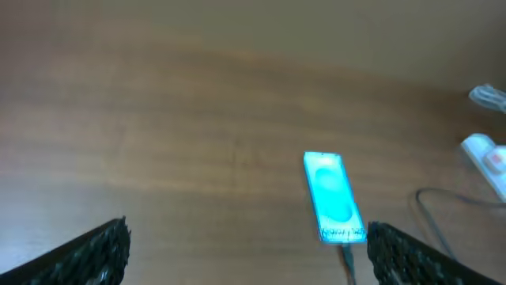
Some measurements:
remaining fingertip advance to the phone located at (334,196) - 239 mm
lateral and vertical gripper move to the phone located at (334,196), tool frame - 122 mm to the right, 168 mm down
